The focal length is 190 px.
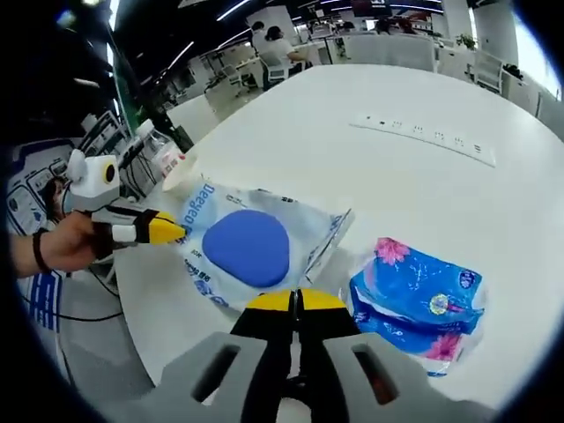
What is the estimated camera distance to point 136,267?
0.891ft

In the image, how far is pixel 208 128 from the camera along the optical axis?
1.74 m

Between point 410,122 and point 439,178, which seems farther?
point 410,122

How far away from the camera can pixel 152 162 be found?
0.24 metres

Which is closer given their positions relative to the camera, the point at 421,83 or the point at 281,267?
the point at 281,267

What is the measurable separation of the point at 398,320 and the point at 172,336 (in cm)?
26.4

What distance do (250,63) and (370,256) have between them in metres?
4.50

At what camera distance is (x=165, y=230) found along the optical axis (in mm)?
183

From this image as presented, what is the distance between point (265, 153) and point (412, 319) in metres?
0.33

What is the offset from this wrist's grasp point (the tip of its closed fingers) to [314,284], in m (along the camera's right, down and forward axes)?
(0.013, 0.021, 0.044)

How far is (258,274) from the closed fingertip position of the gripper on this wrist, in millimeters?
46

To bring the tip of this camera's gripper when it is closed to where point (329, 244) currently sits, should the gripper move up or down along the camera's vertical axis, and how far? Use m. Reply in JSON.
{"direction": "up", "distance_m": 0.028}

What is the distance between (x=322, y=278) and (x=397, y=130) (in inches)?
10.84

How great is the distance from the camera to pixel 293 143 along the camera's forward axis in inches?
13.12

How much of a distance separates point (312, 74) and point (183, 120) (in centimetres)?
148.2

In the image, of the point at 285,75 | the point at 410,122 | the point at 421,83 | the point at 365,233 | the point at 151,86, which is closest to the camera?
the point at 365,233

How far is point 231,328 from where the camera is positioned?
16.2cm

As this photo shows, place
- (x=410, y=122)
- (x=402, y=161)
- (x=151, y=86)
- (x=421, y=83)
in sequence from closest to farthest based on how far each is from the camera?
(x=402, y=161), (x=410, y=122), (x=421, y=83), (x=151, y=86)

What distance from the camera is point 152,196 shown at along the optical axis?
424 millimetres

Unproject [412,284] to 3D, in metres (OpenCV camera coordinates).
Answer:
(0.106, 0.067, 0.126)

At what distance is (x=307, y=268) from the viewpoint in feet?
0.44

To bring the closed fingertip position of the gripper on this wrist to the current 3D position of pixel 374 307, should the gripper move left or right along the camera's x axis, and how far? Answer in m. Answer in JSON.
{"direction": "right", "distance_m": 0.053}

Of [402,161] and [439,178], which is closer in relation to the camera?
[439,178]

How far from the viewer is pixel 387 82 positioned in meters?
0.43

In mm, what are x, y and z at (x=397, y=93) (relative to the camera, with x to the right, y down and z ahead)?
(281, -294, 360)

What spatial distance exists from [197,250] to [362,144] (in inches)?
11.06

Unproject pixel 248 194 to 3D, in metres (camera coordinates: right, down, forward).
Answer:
(-0.048, -0.015, 0.216)
